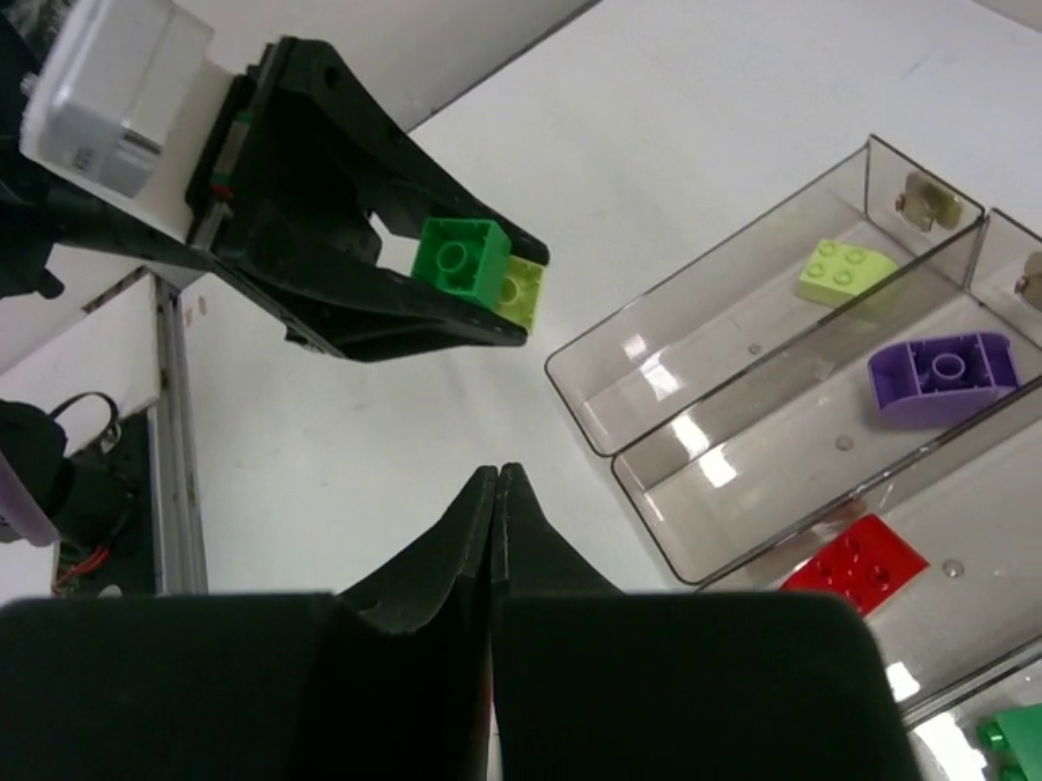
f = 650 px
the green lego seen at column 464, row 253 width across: 4 cm
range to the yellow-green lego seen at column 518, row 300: 27 cm
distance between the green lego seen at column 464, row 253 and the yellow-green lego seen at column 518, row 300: 3 cm
